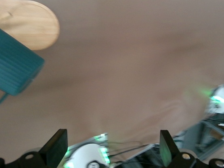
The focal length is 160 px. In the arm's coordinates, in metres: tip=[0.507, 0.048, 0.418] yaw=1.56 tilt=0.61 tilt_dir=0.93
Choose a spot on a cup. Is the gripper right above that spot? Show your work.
Cup: at (14, 69)
Spot straight below the gripper: (56, 45)
Gap right in the picture ≈ -0.089 m
Gap up in the picture ≈ 0.034 m (as if seen from straight overhead; perspective puts the point's pixel below the landing spot)
Picture right, in the arm's axes = (cos(yaw), sin(yaw)) = (cos(1.56), sin(1.56)) = (0.011, 1.000)
Picture up, in the arm's axes = (-sin(yaw), cos(yaw)) = (-1.000, 0.011)
Move = gap right × picture right + gap up × picture up = -0.089 × (0.011, 1.000) + 0.034 × (-1.000, 0.011) = (-0.035, -0.089) m
New position = tip + move = (0.507, 0.048) + (-0.035, -0.089) = (0.472, -0.041) m
Distance to move = √((-0.035)² + (-0.089)²) = 0.096 m
Lined up (within 0.02 m)? 0.096 ≥ 0.02, so no
